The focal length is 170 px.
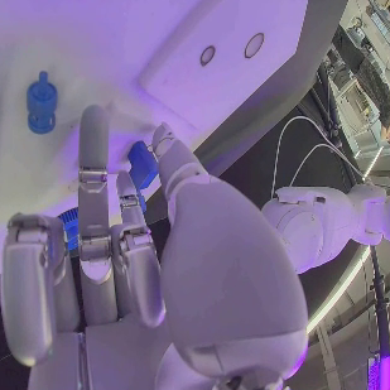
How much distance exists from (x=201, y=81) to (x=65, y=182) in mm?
126

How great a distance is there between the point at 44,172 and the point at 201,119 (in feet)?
0.491

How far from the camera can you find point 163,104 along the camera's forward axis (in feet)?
0.408

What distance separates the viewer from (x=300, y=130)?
616 millimetres

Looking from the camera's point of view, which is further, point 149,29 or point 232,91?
point 232,91

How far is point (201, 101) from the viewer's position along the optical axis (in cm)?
14.7

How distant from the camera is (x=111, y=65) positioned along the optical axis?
0.072m

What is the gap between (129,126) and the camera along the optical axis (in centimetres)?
11.7

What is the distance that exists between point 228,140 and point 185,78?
0.239 m

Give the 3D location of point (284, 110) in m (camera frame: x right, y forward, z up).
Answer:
(0.270, 0.454, 0.201)

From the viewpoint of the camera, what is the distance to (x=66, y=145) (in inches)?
3.44

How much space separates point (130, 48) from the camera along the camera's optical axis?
7.2 cm

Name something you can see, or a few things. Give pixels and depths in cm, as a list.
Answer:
- short peg [42,102]: 4.9 cm

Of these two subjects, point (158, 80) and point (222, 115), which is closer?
point (158, 80)

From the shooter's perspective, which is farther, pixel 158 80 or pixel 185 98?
pixel 185 98

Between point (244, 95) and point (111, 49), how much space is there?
17.2 cm

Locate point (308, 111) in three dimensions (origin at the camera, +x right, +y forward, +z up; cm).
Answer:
(46.7, 58.8, 27.1)

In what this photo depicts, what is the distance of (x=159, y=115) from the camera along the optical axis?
130 millimetres
